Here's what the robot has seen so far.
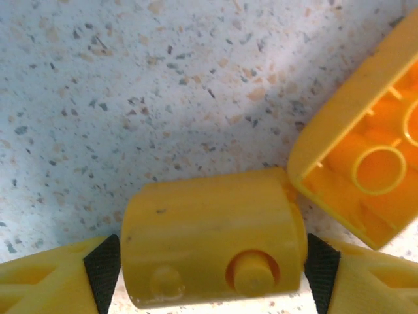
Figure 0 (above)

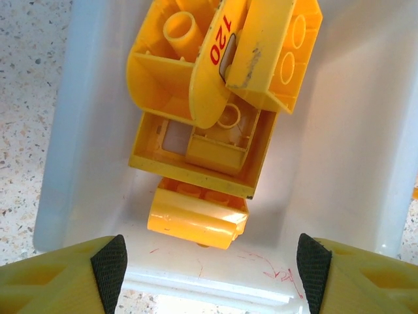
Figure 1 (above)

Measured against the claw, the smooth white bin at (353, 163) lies right.
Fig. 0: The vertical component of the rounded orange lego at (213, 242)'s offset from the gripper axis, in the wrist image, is 3 cm up.
